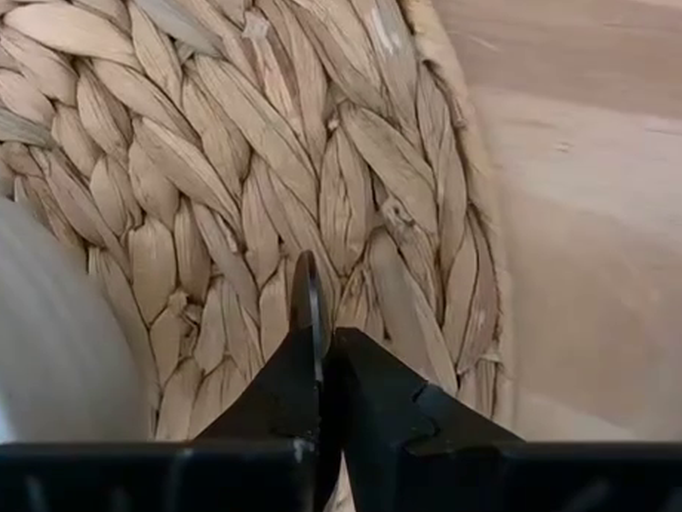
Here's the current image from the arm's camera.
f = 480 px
quick q: the straw placemat located at x=245, y=181 under 5 centimeters from the cam?
no
quick q: the surface at x=362, y=61 under 20 centimeters from the cam?
yes
quick q: the surface at x=261, y=364 under 30 centimeters from the cam?
yes
quick q: the surface at x=543, y=316 under 9 centimeters from the cam?
no
quick q: the surface at x=276, y=345 under 17 centimeters from the cam?
yes
quick q: the surface at x=648, y=239 under 5 centimeters from the cam?
no
From this vantage point, how far off is the surface at x=673, y=217?
12.1 centimeters
